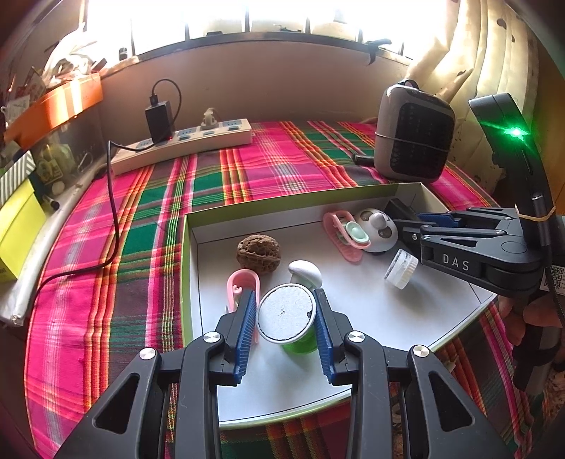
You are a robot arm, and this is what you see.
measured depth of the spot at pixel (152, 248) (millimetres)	178
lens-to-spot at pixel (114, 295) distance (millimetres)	142
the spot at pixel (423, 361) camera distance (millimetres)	56
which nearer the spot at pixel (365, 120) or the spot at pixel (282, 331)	spot at pixel (282, 331)
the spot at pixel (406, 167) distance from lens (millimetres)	242
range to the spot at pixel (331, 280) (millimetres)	159
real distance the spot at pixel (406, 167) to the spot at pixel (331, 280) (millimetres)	197
